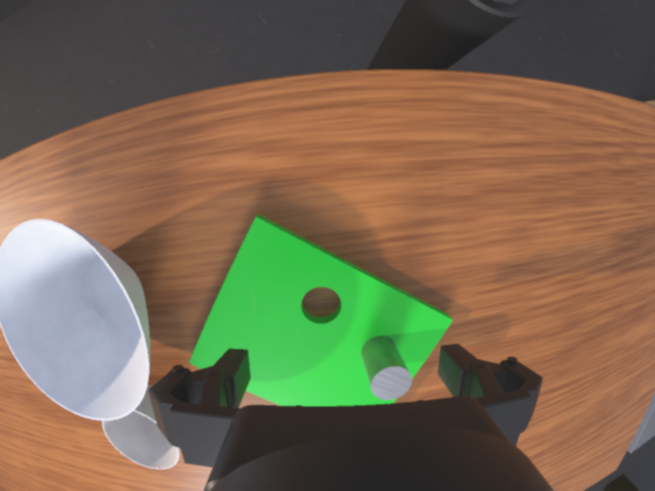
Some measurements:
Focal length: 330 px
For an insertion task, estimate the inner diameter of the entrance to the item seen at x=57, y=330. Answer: approximately 0.137 metres
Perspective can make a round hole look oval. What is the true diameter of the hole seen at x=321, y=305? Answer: approximately 0.028 metres
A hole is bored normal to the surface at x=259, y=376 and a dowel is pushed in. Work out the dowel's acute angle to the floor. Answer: approximately 90°
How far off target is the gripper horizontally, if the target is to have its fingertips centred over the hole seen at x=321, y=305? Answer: approximately 0.009 metres
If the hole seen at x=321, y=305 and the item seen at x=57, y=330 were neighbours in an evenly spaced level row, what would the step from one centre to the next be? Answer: approximately 0.168 metres
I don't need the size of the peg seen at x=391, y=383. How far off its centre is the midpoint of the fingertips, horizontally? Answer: approximately 0.054 metres
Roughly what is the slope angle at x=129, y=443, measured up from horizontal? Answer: approximately 78°
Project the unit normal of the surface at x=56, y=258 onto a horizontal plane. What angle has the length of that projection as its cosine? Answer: approximately 30°
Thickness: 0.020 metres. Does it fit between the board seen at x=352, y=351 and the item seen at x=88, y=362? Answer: yes
